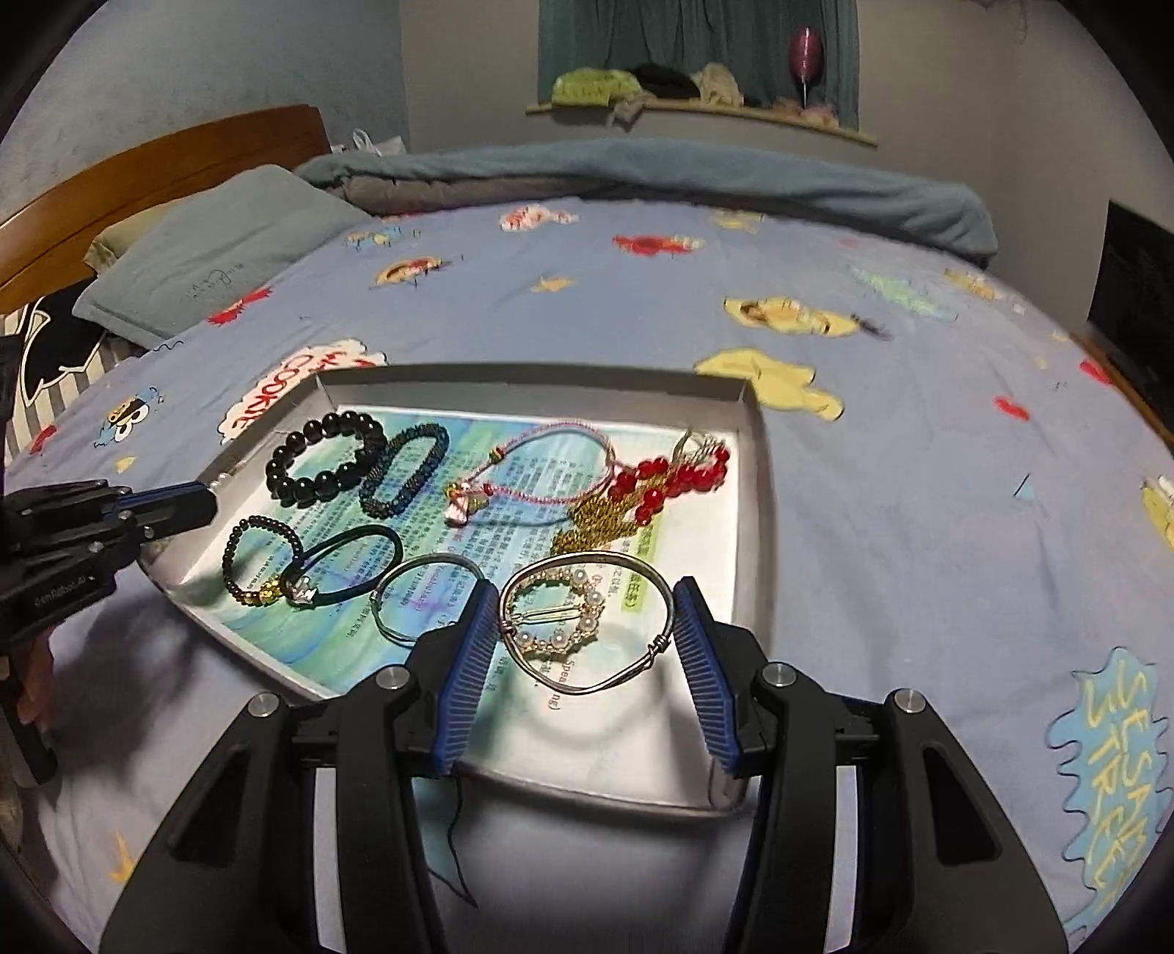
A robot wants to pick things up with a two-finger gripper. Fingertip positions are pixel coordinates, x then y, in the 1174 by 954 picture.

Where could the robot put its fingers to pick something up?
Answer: [[589, 847], [609, 768]]

